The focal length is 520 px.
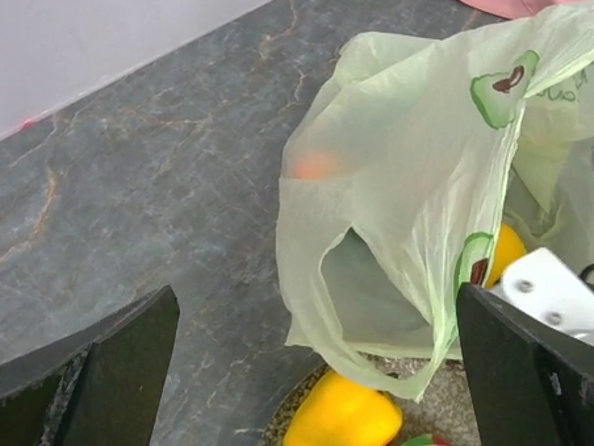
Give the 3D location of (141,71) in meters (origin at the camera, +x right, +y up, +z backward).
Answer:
(-0.169, 0.165, -0.572)

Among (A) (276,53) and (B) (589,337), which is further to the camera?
(A) (276,53)

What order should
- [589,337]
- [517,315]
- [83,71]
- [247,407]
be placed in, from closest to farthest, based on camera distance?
[517,315], [589,337], [247,407], [83,71]

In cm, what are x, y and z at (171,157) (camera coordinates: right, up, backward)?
(-12.7, 6.7, -53.3)

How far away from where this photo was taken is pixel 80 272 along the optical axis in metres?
0.48

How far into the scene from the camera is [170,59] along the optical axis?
0.58 metres

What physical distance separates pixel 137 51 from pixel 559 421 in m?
0.57

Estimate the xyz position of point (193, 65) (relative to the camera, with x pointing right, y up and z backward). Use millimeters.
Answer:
(-114, 175, -579)

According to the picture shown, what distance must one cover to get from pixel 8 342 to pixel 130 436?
1.336ft

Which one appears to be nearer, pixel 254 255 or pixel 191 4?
pixel 254 255

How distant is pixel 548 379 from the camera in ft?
0.29

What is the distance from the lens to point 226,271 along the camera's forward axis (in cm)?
48.8

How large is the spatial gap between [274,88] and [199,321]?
10.46 inches

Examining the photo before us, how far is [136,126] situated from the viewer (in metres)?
0.54

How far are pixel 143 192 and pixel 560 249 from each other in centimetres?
42.3

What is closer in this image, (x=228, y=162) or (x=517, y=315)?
(x=517, y=315)

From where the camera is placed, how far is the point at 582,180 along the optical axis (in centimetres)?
53.8

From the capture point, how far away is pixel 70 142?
1.751 feet

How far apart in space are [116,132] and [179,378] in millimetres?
260

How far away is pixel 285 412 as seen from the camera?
42.1 centimetres

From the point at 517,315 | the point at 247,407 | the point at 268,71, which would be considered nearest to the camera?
the point at 517,315

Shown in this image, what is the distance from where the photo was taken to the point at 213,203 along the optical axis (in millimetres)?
515

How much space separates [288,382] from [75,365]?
1.244 feet
